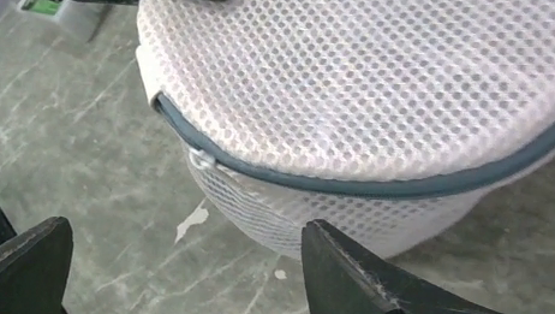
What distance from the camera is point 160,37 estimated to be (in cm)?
18.4

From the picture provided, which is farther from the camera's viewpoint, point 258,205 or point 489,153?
point 258,205

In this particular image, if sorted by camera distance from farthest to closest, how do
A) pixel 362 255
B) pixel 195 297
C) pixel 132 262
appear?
pixel 132 262, pixel 195 297, pixel 362 255

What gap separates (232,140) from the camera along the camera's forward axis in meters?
0.160

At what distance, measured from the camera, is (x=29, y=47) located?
0.589m

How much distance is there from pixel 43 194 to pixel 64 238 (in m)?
0.369

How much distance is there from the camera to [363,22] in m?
0.181

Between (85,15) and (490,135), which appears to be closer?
(490,135)

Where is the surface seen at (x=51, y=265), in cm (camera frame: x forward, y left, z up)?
(12.2, 5.6, -2.7)

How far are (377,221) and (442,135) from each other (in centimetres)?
4.2

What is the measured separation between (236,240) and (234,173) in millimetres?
183

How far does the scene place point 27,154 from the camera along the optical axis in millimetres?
505

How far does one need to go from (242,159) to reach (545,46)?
9.6 centimetres

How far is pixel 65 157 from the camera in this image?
469 mm

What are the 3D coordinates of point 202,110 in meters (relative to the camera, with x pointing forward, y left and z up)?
(0.166, 0.024, 0.015)

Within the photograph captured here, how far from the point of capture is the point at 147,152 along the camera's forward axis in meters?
0.413

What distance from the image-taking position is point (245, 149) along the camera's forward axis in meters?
0.158

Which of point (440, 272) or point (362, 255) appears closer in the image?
point (362, 255)

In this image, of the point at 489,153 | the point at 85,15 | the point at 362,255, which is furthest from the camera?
the point at 85,15

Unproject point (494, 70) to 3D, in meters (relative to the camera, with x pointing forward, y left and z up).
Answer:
(0.165, -0.064, 0.026)

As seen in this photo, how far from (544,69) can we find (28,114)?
50.7 centimetres

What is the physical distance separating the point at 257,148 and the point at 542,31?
0.302 feet

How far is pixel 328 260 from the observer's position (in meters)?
0.117
